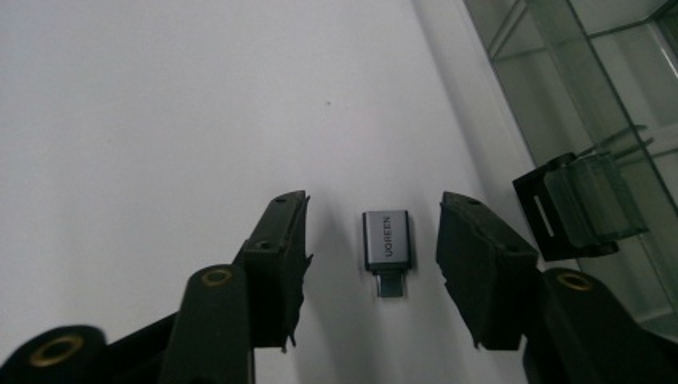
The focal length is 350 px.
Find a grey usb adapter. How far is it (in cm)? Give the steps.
Position in the image: (384, 223)
Opposite edges: (385, 212), (390, 297)
Apparent span = sqrt((390 - 385)^2 + (297 - 212)^2) = 85 px
Physical span: about 2.6 cm
Distance = focal length * physical span / apparent span = 350 * 2.6 / 85 = 10.7 cm
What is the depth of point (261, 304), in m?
0.069
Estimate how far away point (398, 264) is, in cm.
10.5
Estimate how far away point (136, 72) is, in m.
0.132
